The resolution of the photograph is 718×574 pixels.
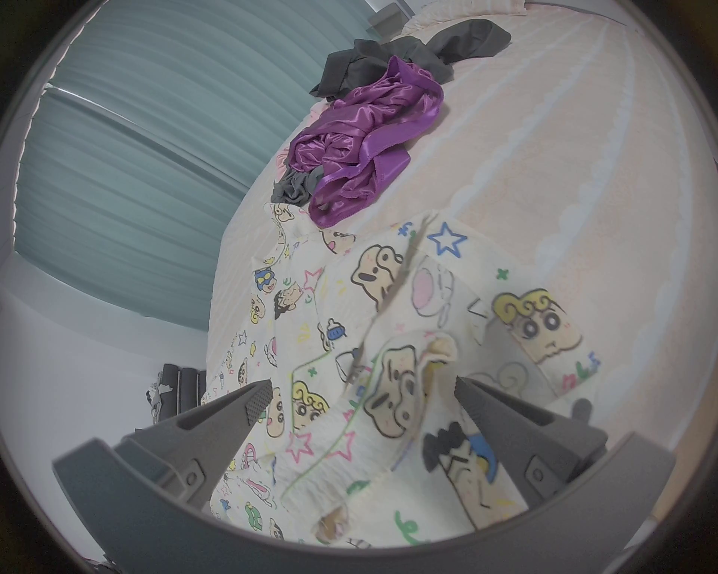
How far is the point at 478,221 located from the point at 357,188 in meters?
0.140

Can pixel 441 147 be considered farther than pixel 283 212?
No

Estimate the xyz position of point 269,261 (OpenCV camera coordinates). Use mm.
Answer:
(-155, -45, 314)

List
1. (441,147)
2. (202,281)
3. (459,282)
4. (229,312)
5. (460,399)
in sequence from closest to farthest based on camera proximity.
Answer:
(460,399) → (459,282) → (441,147) → (229,312) → (202,281)

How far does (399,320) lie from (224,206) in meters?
1.644

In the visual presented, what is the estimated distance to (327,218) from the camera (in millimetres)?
233

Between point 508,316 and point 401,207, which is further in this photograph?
point 401,207

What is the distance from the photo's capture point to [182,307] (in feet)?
4.994

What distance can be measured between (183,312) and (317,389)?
2252 millimetres

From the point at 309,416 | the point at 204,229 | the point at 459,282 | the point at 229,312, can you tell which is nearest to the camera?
the point at 459,282

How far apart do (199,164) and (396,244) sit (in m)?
1.597

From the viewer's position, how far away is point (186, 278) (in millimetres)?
1403

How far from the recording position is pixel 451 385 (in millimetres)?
93

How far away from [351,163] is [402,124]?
81mm

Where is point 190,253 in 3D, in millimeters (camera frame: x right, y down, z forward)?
(-1426, -289, 1304)

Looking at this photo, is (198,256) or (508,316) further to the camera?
(198,256)

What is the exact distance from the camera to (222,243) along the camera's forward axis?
945 mm

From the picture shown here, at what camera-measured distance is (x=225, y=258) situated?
0.705 m

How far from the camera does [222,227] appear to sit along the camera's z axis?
4.334 ft

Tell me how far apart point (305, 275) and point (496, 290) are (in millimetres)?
156

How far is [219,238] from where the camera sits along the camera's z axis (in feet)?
4.481

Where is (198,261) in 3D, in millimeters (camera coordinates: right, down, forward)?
(-1402, -226, 1383)

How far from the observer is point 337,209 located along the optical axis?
226 mm
